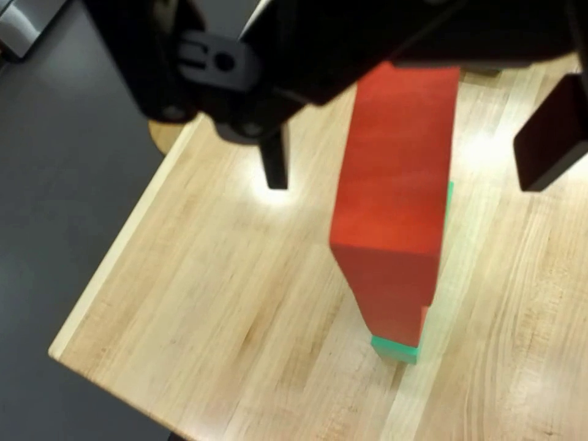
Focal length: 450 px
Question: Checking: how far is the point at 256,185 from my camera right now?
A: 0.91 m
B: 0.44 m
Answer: B

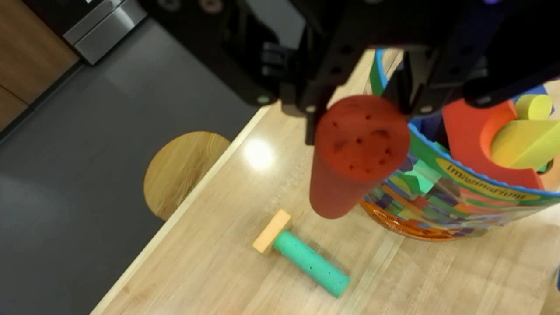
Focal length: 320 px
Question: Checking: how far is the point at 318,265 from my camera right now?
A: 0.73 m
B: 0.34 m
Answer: B

